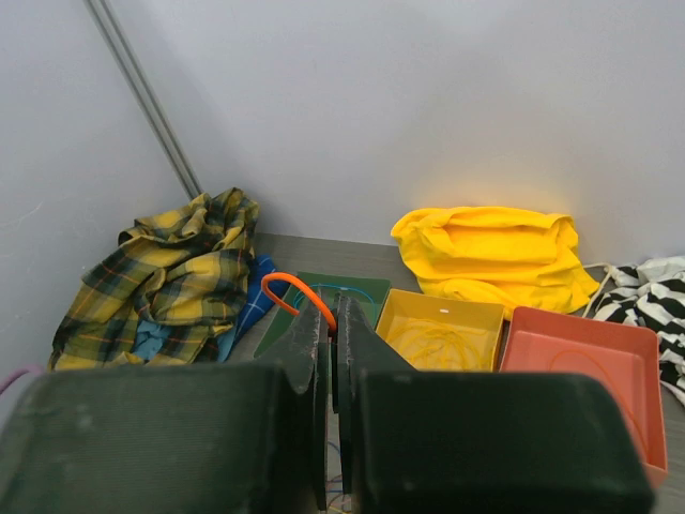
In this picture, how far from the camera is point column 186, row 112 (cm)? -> Around 84.9 centimeters.
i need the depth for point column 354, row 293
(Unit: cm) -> Around 77.0 centimeters.
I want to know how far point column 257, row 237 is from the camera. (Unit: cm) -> Around 101.3 centimeters.
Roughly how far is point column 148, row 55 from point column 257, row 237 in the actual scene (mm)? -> Around 435 millimeters.
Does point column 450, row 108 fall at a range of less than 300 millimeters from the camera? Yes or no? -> No.
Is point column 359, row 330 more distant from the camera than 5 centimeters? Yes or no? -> Yes.
